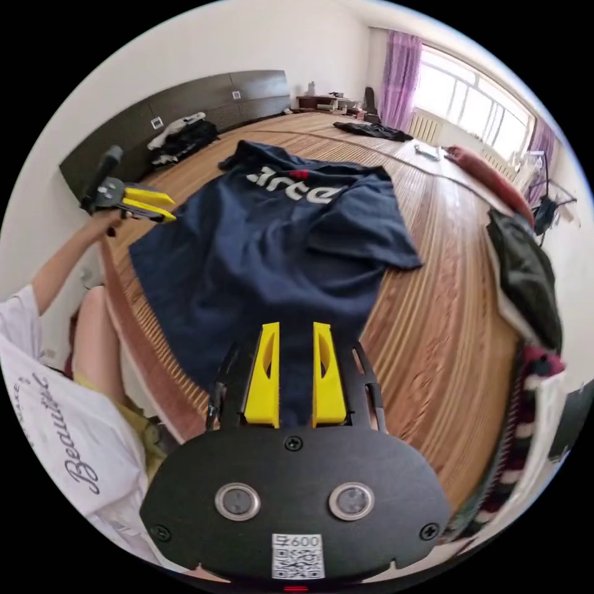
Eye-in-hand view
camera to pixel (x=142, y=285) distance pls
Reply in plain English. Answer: Pixel (x=142, y=285) is at a depth of 0.353 m.
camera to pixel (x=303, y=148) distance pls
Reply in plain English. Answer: Pixel (x=303, y=148) is at a depth of 0.685 m.
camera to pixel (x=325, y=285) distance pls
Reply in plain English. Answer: Pixel (x=325, y=285) is at a depth of 0.332 m.
